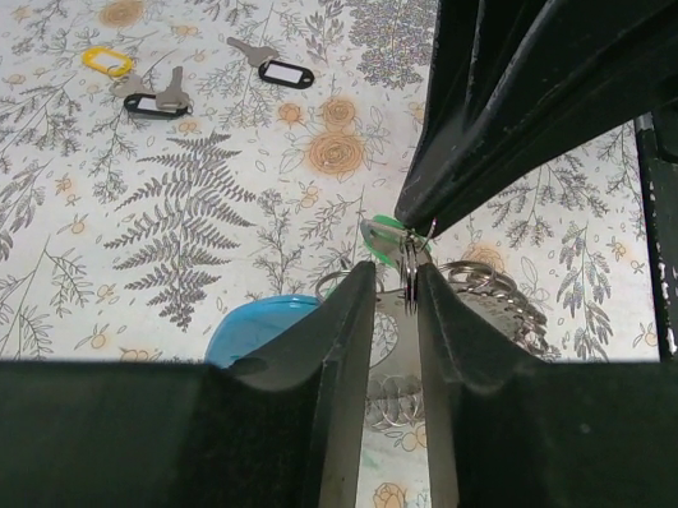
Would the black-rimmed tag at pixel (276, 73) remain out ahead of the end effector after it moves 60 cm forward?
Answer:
nope
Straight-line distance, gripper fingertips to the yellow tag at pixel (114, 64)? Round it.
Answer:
It measures 39 cm.
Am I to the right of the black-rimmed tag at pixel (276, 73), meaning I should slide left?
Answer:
yep
